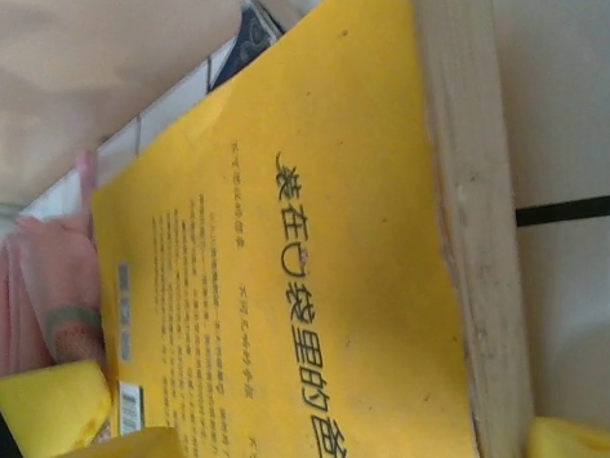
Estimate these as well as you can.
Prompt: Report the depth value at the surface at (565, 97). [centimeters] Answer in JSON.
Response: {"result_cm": 10.3}

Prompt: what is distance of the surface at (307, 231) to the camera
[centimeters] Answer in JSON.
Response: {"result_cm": 11.7}

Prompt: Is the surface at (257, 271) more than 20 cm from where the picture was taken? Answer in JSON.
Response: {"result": false}

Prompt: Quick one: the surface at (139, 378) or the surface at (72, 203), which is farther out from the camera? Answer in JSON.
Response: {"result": "surface at (72, 203)"}

